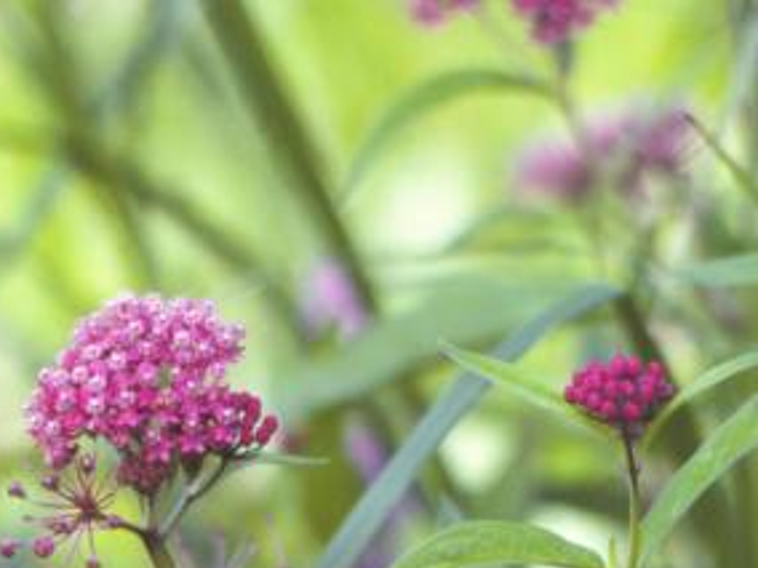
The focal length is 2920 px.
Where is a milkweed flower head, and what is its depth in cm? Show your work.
Pixel: (134, 420)
Endpoints: (12, 556), (220, 318)
Apparent size = √((220 - 12)² + (556 - 318)²) = 316 px
Real size ≈ 6.4 cm
Depth = focal length · real size / apparent size = 2920 · 6.4 / 316 = 59.1 cm
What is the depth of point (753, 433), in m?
0.556
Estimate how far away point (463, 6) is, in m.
0.781
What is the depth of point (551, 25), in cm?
74.7
